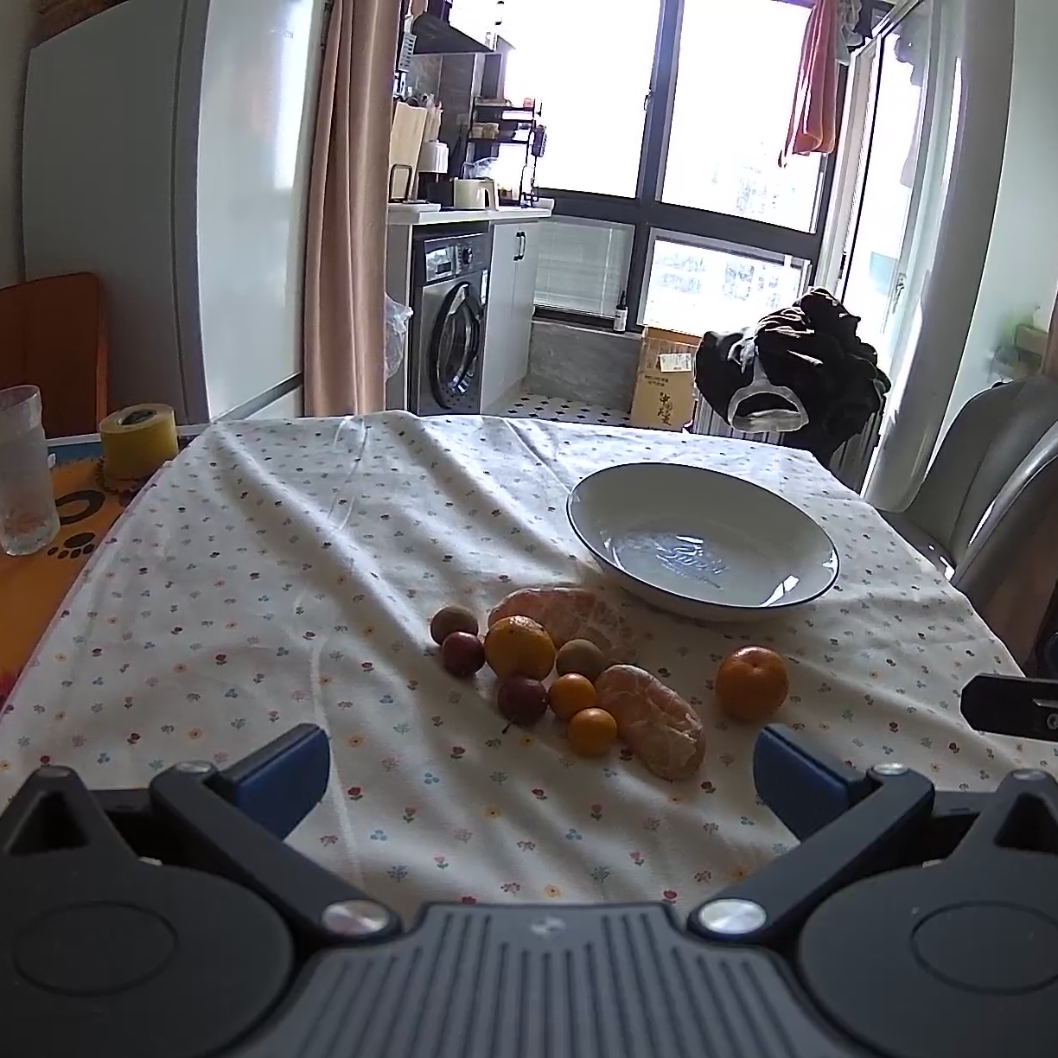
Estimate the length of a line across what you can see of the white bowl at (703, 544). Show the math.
True span ~ 20.2 cm
Edges: (568, 504), (834, 582)
Apparent span = sqrt((834 - 568)**2 + (582 - 504)**2) = 277 px
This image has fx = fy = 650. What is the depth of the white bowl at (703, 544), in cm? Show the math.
Distance from the camera = focal length * true span / apparent span = 650 * 20.2 / 277 = 47.4 cm
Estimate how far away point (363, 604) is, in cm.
39.6
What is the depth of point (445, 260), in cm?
178.3
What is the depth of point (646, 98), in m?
2.293
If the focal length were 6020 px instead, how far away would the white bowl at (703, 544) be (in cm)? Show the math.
Distance from the camera = focal length * true span / apparent span = 6020 * 20.2 / 277 = 439.0 cm
